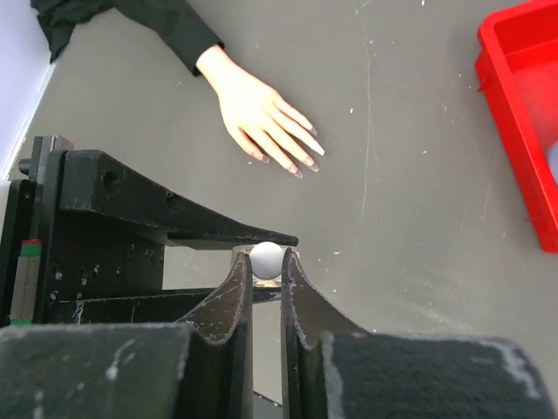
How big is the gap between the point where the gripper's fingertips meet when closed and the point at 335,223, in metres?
0.320

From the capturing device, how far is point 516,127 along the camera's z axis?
361 millimetres

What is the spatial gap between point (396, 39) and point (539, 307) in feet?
1.289

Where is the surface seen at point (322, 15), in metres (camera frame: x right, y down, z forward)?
(0.065, -0.297, 0.511)

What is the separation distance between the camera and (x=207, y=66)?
48.4 cm

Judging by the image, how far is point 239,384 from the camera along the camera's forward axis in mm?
55

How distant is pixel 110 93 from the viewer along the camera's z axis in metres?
0.564

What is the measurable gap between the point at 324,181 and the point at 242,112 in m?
0.147

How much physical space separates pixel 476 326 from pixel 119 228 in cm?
42.6

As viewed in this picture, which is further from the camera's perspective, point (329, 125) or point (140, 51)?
point (140, 51)

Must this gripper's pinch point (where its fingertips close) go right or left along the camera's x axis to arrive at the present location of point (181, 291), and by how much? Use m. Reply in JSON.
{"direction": "left", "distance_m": 0.037}

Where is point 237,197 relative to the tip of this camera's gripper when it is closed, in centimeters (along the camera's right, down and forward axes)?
(-5.6, -4.1, 34.3)

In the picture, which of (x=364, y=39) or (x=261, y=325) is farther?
(x=364, y=39)

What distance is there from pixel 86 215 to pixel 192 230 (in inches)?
1.79

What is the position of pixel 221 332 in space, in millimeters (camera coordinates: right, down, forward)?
(-12, 25, 71)

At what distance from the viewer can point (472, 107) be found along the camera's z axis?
1.466 ft

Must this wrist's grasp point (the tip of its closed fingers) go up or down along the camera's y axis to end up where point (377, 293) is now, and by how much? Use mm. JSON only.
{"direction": "down", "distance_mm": 83}

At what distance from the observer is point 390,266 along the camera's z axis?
437 mm

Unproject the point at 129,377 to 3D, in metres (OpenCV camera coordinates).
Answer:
(-0.014, 0.015, 0.031)

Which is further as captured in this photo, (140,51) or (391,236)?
(140,51)

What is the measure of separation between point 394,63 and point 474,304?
1.103ft

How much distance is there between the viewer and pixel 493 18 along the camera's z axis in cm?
38.1

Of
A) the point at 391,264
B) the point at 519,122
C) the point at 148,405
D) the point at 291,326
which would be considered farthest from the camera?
the point at 391,264

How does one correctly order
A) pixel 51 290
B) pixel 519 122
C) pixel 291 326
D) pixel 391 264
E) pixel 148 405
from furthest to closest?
pixel 391 264, pixel 519 122, pixel 51 290, pixel 291 326, pixel 148 405

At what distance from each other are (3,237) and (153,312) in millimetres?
54

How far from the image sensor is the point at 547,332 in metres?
0.391

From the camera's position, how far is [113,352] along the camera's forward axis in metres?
0.033
